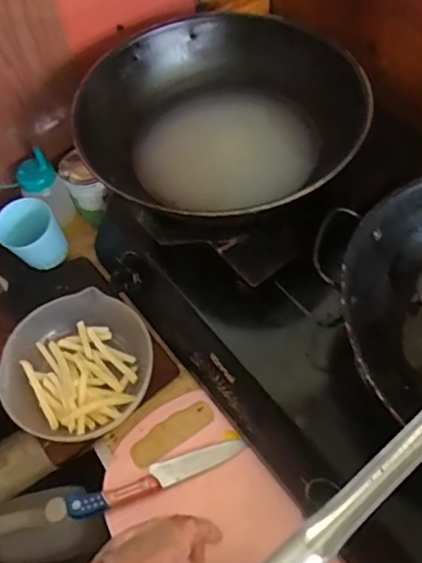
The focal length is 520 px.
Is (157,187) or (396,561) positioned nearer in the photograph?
(396,561)

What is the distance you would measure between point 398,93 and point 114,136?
359mm

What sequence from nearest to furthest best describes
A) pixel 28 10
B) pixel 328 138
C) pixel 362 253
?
pixel 362 253 < pixel 328 138 < pixel 28 10

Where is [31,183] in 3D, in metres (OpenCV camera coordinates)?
(-0.236, -0.129, 0.686)

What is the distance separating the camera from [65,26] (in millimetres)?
679

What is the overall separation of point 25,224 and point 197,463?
1.212 feet

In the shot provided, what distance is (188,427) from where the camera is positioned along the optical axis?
62.6 centimetres

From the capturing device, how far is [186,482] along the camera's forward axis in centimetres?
59.1

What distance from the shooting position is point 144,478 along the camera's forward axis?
588mm

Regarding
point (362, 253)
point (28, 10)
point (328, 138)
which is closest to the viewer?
point (362, 253)

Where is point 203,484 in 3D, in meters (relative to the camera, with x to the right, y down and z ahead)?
(-0.008, 0.225, 0.594)

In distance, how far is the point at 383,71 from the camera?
0.638 m

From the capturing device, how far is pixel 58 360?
0.648 metres

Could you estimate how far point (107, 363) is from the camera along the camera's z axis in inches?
25.68

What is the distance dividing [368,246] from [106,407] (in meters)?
0.338

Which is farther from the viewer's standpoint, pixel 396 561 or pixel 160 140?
pixel 160 140

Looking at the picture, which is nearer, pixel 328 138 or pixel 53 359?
pixel 328 138

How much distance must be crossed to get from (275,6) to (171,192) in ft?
1.241

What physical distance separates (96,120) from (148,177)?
0.102 metres

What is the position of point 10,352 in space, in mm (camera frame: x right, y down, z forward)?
(-234, 83, 621)

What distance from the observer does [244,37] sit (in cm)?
60.6

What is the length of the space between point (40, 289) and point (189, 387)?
25.5 centimetres

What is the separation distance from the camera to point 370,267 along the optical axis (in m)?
0.493
